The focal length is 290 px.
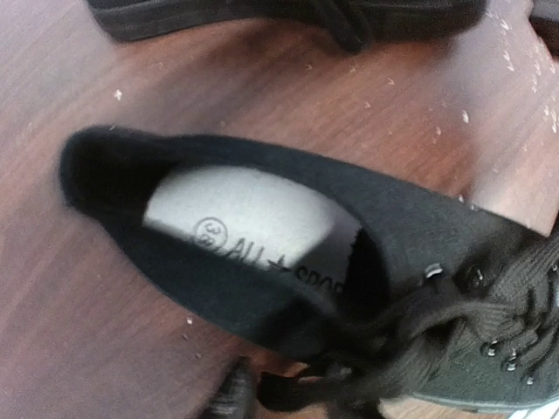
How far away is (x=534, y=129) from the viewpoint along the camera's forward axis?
0.460 ft

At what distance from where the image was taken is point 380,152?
0.439 ft

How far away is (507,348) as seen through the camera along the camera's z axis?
3.28 inches

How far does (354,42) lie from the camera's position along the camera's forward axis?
0.370ft

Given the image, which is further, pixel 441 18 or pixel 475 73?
pixel 475 73

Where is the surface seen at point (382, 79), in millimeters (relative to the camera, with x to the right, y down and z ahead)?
(51, -74, 140)

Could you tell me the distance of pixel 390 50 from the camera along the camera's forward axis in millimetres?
143

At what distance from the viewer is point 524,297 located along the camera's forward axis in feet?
0.255

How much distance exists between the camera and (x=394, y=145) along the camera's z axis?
0.441ft

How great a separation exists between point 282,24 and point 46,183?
163mm

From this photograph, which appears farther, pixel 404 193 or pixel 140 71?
pixel 140 71

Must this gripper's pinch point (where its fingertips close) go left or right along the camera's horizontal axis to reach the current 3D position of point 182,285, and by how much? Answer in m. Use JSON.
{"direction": "left", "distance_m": 0.033}

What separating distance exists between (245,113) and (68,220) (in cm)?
10.8

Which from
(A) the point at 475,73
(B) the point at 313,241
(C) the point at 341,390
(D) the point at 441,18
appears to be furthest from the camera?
(A) the point at 475,73

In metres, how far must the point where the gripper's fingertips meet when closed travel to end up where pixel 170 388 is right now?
0.066

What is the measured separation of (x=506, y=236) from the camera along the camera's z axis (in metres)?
0.080

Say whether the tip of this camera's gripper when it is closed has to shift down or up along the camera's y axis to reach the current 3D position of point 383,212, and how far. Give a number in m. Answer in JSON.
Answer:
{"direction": "up", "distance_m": 0.054}

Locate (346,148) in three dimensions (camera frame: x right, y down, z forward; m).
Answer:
(0.028, -0.033, 0.134)

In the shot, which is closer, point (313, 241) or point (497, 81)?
point (313, 241)

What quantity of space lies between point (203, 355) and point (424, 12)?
204 millimetres

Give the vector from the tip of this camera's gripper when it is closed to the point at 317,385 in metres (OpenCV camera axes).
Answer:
(0.008, -0.002, -0.013)

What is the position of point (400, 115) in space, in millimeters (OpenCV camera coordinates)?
(58, -53, 137)

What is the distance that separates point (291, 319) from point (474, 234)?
0.061 m

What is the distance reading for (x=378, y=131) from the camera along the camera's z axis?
135mm

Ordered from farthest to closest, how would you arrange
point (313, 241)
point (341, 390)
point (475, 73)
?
point (475, 73) → point (313, 241) → point (341, 390)

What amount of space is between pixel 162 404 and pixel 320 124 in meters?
0.157

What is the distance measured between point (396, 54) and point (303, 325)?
15.1 cm
